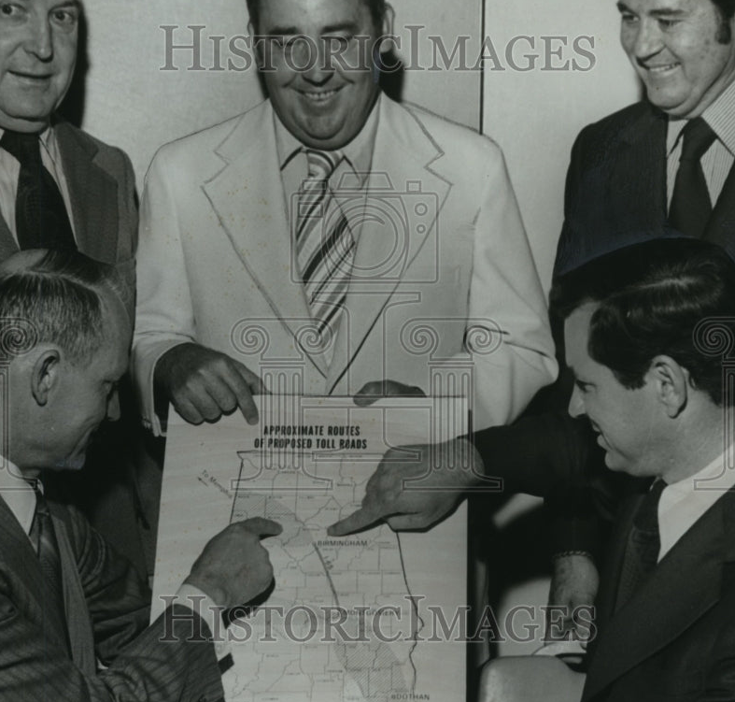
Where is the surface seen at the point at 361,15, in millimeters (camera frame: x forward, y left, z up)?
(3216, 13, 799)

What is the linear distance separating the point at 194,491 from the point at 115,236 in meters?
0.65

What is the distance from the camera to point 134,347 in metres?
3.26

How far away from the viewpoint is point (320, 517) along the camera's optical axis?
316cm

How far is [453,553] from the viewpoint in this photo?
316 centimetres

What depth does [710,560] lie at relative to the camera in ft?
9.97

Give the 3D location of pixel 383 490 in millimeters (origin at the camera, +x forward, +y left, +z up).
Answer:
(3170, -37, -324)

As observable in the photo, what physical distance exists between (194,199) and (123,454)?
2.11ft

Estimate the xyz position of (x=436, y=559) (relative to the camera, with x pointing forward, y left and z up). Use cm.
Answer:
(315, -16, -48)

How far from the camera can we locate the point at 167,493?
3195 millimetres

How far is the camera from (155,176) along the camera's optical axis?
3.30m

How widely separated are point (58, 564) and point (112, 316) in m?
0.57

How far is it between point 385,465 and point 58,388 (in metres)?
0.77

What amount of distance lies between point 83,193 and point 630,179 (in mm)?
1334

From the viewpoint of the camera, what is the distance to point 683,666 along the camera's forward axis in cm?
300

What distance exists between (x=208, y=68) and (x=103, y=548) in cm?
118

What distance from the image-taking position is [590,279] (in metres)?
3.25

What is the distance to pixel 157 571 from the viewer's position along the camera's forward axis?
3.17 metres
